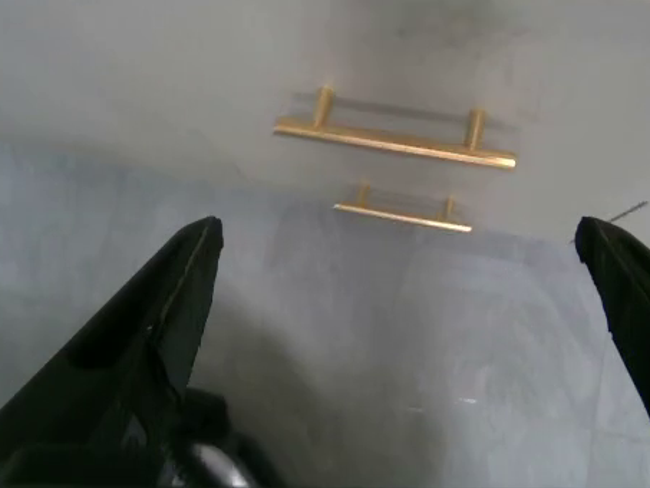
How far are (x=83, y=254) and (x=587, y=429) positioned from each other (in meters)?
0.822

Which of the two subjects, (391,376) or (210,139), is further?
(391,376)

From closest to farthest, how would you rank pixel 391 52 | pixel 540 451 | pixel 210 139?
pixel 391 52 → pixel 210 139 → pixel 540 451

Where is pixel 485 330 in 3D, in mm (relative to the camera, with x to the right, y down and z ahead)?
(237, 128, 672)

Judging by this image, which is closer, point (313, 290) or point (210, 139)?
point (210, 139)

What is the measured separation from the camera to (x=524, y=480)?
65.0 centimetres

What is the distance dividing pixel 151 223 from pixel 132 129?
306mm

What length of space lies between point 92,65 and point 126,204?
46.4 centimetres

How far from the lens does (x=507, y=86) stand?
0.246 m

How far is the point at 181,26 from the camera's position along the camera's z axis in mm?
275

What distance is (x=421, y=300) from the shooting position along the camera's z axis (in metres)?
0.693

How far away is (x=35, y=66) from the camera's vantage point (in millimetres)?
396

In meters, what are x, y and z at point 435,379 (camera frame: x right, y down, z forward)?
(0.165, 0.201, 0.685)

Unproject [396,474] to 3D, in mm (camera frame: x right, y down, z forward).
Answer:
(107, 339, 686)

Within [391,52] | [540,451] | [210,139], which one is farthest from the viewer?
[540,451]

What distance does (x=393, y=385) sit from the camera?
696mm

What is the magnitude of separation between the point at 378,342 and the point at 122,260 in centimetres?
43.2

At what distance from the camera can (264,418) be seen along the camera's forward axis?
734 millimetres

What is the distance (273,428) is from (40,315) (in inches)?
16.68

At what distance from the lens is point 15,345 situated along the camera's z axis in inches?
31.74

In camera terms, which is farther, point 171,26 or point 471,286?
point 471,286

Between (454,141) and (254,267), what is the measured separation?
47.3cm

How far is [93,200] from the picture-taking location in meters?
0.811
